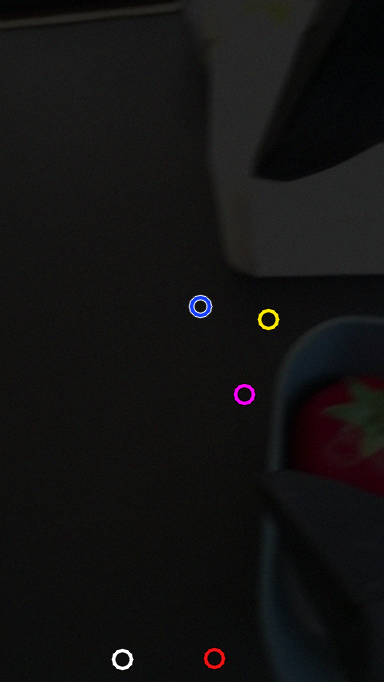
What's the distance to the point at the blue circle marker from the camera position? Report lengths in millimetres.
278
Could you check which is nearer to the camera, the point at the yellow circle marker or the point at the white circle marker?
point at the white circle marker
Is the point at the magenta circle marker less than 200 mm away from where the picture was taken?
no
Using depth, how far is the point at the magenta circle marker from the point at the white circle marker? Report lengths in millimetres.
149
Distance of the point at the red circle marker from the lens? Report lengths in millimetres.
188
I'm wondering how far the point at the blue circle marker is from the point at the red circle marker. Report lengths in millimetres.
196
